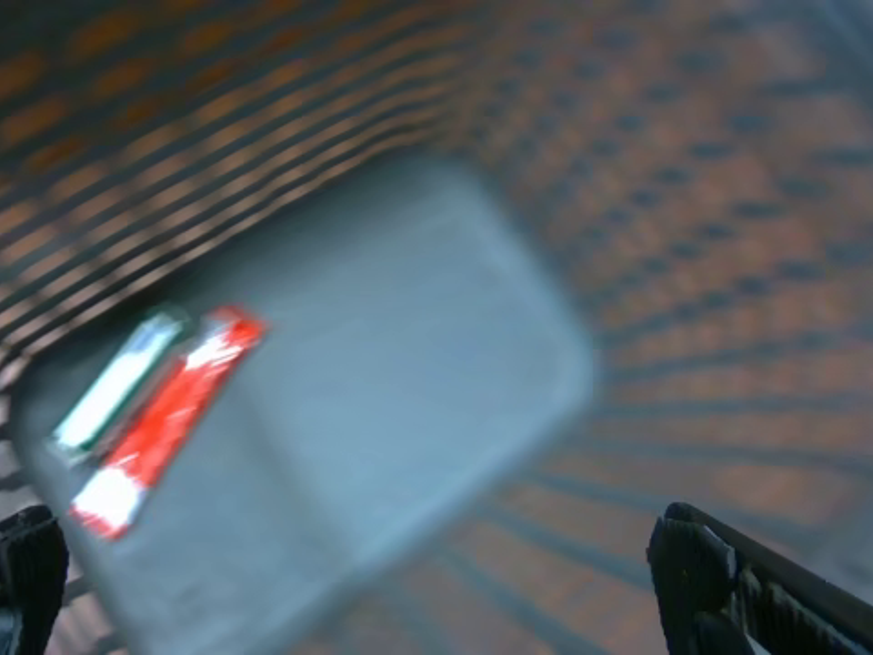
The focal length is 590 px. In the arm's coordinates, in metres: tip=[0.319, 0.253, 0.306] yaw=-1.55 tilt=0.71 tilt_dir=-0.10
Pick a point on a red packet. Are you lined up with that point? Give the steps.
Red packet: pixel (108, 503)
Where the gripper would land if it went straight down: (310, 494)
Error right in the picture ~ -0.121 m
Error up in the picture ~ -0.005 m
Picture right, in the arm's axes = (cos(yaw), sin(yaw)) = (cos(-1.55), sin(-1.55)) = (0.021, -1.000)
Picture up, in the arm's axes = (-sin(yaw), cos(yaw)) = (1.000, 0.021)
Move = error right * picture right + error up * picture up = -0.121 * (0.021, -1.000) + (-0.005) * (1.000, 0.021) = (-0.008, 0.121) m
Target = tip + move = (0.319, 0.253) + (-0.008, 0.121) = (0.311, 0.374) m
Distance to move = sqrt((-0.008)**2 + 0.121**2) = 0.121 m
Lined up (within 0.02 m)? 0.121 >= 0.02, so no
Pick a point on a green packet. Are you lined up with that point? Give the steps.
Green packet: pixel (111, 397)
Where the gripper would land if it went straight down: (310, 494)
Error right in the picture ~ -0.119 m
Error up in the picture ~ 0.055 m
Picture right, in the arm's axes = (cos(yaw), sin(yaw)) = (cos(-1.55), sin(-1.55)) = (0.021, -1.000)
Picture up, in the arm's axes = (-sin(yaw), cos(yaw)) = (1.000, 0.021)
Move = error right * picture right + error up * picture up = -0.119 * (0.021, -1.000) + 0.055 * (1.000, 0.021) = (0.053, 0.120) m
Target = tip + move = (0.319, 0.253) + (0.053, 0.120) = (0.372, 0.373) m
Distance to move = sqrt(0.053**2 + 0.120**2) = 0.131 m
Lined up (within 0.02 m)? 0.131 >= 0.02, so no
